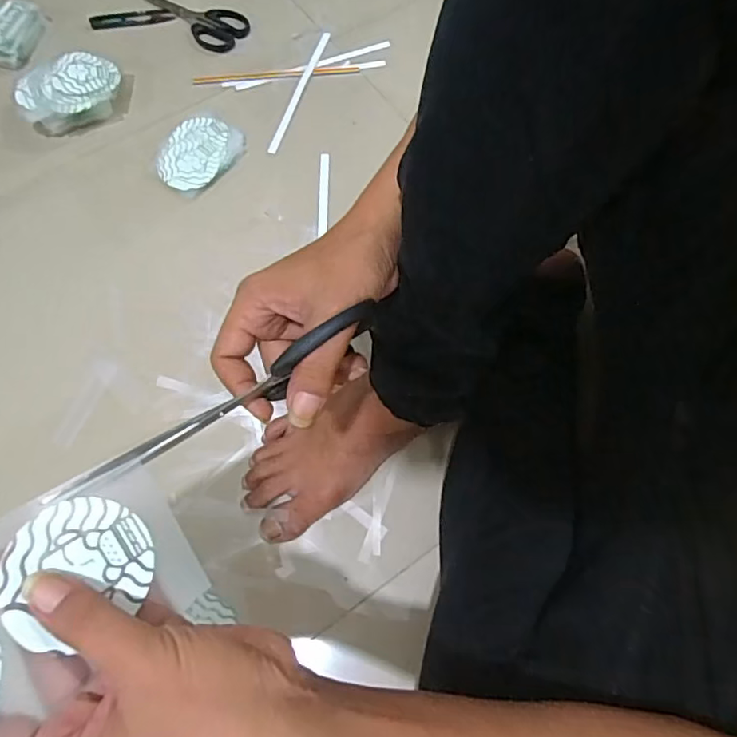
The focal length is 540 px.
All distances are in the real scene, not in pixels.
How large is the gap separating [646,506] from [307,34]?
0.701 m

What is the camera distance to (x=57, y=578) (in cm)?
25.9

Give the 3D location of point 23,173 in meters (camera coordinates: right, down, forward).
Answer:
(-0.413, -0.234, 0.611)

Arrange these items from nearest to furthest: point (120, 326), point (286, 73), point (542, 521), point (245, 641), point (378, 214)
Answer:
point (245, 641) < point (378, 214) < point (542, 521) < point (120, 326) < point (286, 73)

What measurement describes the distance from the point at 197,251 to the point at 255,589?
353 mm

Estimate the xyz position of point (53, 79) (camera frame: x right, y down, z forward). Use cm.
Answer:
(-37.4, -34.3, 59.6)

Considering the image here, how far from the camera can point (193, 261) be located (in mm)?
592

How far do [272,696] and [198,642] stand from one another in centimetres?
4.1

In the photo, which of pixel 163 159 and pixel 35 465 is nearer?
pixel 35 465

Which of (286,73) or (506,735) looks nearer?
(506,735)

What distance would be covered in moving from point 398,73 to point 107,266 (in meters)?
0.449

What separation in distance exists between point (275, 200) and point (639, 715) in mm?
557

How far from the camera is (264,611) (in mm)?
488

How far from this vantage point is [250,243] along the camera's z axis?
60.6cm

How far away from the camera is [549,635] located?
1.200 ft

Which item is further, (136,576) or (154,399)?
(154,399)

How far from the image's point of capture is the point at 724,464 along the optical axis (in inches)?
13.64

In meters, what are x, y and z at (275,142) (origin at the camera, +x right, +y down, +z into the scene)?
(-0.117, -0.283, 0.643)

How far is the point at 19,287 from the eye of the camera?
0.593 meters

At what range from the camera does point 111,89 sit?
2.010ft

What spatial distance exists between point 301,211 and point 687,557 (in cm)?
49.0

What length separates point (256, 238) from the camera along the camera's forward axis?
60.9 centimetres

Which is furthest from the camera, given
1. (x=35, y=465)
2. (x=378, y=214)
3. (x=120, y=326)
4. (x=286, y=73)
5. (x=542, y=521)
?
(x=286, y=73)
